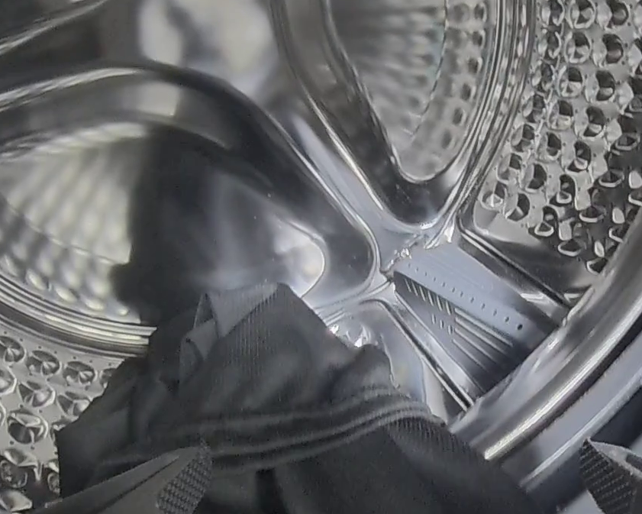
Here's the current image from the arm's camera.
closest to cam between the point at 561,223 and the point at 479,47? point at 561,223
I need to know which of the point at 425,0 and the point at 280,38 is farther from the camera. point at 425,0
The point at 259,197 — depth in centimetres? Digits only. 30.7
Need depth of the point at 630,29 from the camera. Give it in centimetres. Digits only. 18.5
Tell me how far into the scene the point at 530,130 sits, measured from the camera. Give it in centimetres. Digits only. 28.2
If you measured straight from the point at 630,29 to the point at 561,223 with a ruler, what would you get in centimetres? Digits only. 14.5
